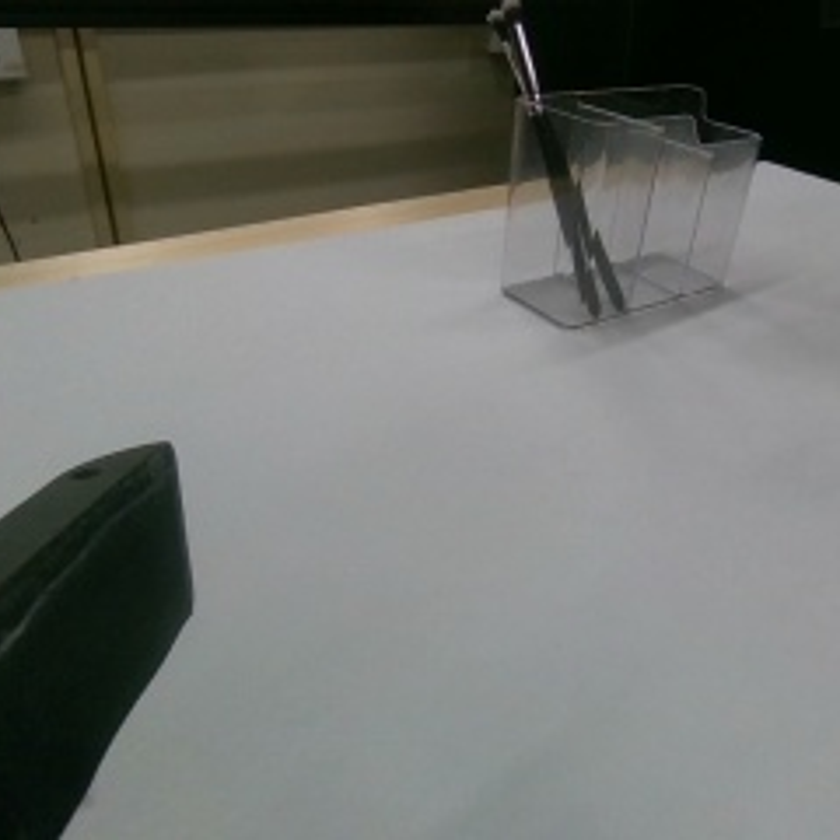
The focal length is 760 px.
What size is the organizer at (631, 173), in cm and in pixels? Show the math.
True size: about 12.4 cm
Edge pixels: (620, 314), (640, 87)
Apparent size = sqrt((640 - 620)^2 + (314 - 87)^2) = 228 px
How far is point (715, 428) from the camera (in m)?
0.313
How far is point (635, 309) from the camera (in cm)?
39.9
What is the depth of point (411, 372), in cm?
33.5
